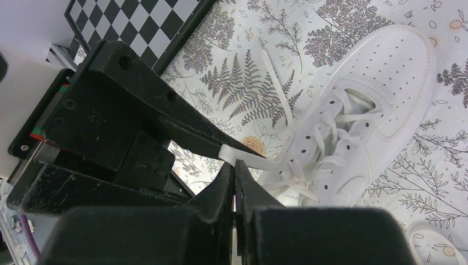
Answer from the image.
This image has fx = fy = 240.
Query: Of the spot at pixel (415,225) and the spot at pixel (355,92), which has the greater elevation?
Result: spot at pixel (355,92)
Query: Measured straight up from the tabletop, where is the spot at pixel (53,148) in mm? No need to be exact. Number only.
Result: 241
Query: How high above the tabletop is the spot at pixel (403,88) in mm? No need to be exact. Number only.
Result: 57
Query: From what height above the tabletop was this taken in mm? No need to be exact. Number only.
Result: 301
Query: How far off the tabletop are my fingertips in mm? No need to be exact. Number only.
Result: 169
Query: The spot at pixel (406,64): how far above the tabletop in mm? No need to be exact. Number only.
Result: 56
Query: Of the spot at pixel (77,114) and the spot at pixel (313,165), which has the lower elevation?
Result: spot at pixel (313,165)
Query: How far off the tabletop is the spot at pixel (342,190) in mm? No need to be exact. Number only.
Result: 79
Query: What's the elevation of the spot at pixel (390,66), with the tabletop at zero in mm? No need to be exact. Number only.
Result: 59
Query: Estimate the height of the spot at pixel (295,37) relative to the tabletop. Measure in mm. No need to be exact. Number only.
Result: 0
